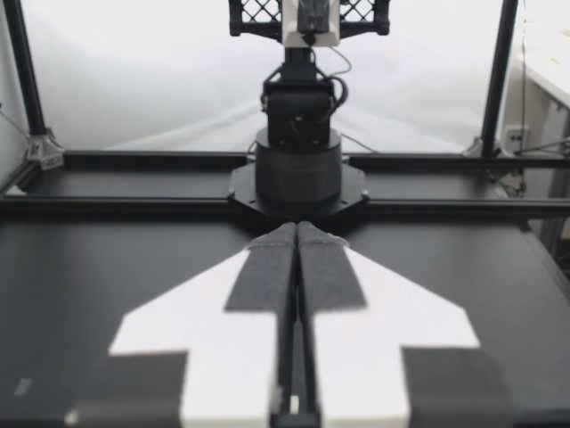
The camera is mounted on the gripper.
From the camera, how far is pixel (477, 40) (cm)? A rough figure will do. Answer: About 97 cm.
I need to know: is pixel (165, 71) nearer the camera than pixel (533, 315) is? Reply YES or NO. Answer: NO
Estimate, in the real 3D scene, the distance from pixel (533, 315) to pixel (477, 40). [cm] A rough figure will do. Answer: 56 cm or so.
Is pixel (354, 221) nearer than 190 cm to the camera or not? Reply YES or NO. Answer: YES
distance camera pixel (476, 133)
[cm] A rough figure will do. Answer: It's roughly 104 cm from the lens.
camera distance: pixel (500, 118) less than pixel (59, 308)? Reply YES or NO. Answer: NO
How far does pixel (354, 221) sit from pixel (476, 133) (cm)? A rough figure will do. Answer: Straight line: 40 cm.
